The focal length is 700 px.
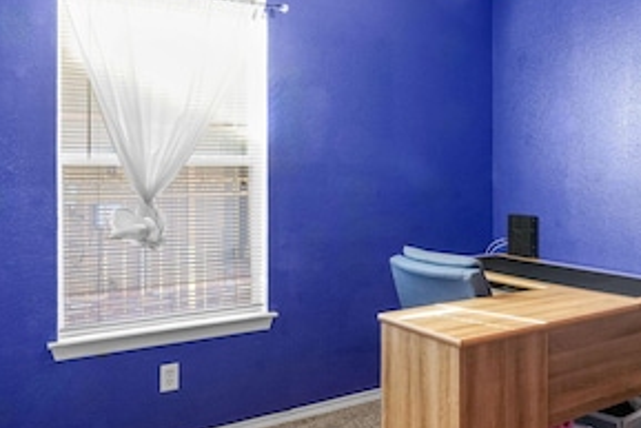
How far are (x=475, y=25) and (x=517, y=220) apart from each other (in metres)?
1.27

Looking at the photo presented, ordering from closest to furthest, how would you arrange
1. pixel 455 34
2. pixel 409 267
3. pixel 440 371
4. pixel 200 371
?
pixel 440 371, pixel 409 267, pixel 200 371, pixel 455 34

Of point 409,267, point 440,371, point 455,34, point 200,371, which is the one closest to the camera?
point 440,371

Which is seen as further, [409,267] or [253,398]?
[253,398]

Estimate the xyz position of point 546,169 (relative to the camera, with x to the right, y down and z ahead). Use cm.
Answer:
(135, -26, 397)

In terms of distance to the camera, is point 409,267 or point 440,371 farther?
point 409,267

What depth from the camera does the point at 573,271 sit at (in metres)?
3.60

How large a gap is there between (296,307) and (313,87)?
1.16 meters

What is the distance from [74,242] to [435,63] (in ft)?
7.25

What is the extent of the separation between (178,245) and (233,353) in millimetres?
601

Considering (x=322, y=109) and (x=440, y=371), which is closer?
(x=440, y=371)

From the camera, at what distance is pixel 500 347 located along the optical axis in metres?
2.28

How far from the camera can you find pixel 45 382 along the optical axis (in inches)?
126

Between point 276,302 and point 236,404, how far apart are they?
1.74ft

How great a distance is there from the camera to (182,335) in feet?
11.3

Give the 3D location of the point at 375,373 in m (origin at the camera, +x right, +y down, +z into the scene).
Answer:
(0.33, 0.90, 3.97)

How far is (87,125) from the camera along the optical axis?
3.27m

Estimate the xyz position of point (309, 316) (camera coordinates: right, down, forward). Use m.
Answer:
(-0.04, 0.54, 3.77)

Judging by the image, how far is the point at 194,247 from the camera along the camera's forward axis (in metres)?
3.52

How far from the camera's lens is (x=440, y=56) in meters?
4.16

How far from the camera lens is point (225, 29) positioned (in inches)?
136

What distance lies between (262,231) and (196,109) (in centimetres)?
70

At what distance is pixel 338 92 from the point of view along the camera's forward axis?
12.5 feet
